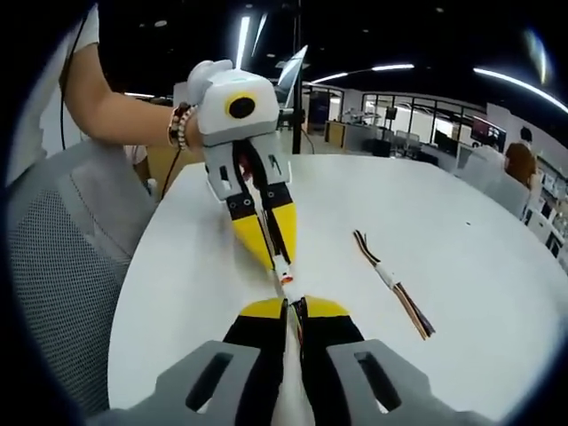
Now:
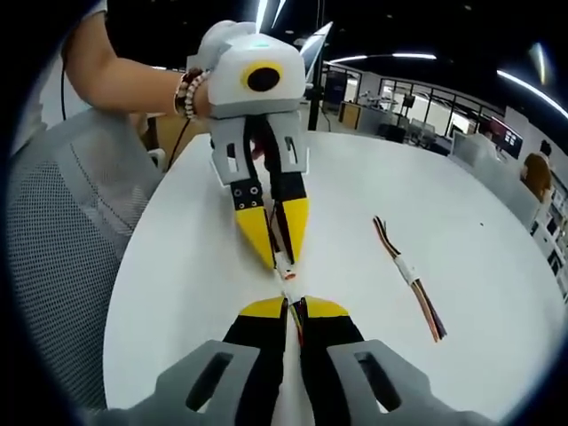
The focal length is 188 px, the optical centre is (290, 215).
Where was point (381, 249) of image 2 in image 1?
[362, 258]
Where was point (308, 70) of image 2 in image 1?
[288, 94]
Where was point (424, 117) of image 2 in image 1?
[408, 127]
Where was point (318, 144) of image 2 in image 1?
[303, 166]
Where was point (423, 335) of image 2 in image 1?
[410, 333]
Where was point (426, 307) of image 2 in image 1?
[409, 308]
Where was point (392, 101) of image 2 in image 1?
[375, 115]
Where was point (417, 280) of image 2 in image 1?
[398, 283]
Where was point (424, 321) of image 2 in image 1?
[409, 321]
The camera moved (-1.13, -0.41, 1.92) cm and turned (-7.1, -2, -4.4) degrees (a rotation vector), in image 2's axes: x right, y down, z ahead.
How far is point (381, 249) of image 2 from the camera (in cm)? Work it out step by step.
Match in image 1: (362, 258)
Lens distortion: too large to triangulate
Estimated depth ≈ 17.7 cm
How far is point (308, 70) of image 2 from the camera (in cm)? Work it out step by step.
Match in image 1: (288, 94)
Lens distortion: too large to triangulate
Estimated depth ≈ 43.1 cm
